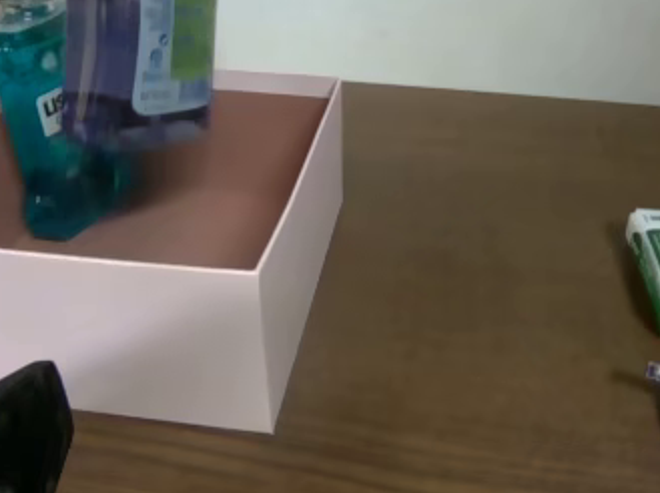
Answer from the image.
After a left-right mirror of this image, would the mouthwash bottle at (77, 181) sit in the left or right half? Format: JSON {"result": "right"}
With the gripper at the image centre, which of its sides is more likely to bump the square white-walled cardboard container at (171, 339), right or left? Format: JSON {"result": "left"}
